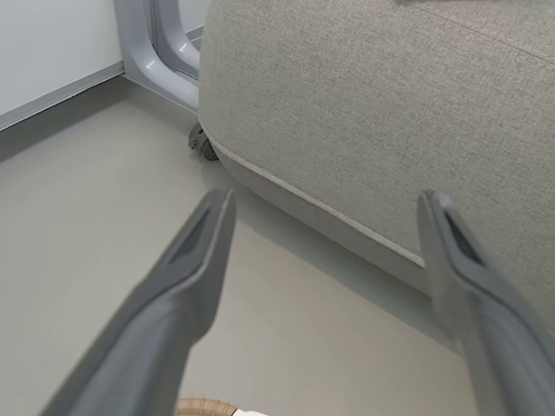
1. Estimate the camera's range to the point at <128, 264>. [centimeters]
Its depth is about 55.5cm.
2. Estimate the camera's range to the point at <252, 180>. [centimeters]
Its depth is about 54.4cm.
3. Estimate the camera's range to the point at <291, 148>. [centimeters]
Its depth is about 46.9cm.
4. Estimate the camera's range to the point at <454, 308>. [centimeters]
Its depth is about 8.7cm.
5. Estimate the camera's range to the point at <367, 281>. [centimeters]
Its depth is about 57.1cm.
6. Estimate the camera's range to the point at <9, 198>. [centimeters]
Its depth is about 60.4cm.
